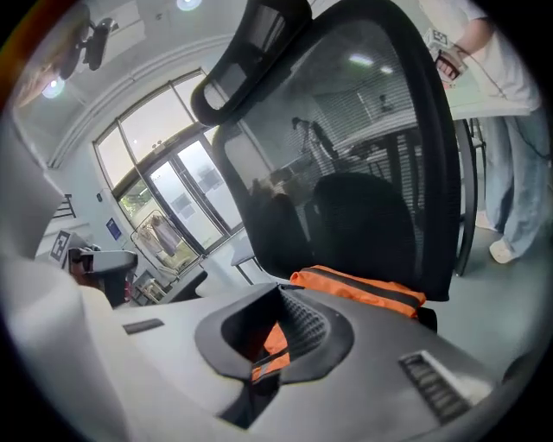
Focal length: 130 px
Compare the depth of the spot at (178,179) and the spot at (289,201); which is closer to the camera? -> The spot at (289,201)
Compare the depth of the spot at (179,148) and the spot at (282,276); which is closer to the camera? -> The spot at (282,276)
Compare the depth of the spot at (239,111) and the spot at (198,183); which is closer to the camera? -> The spot at (239,111)
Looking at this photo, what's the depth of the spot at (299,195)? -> 23.6 cm
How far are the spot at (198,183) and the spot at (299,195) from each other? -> 311.2 cm
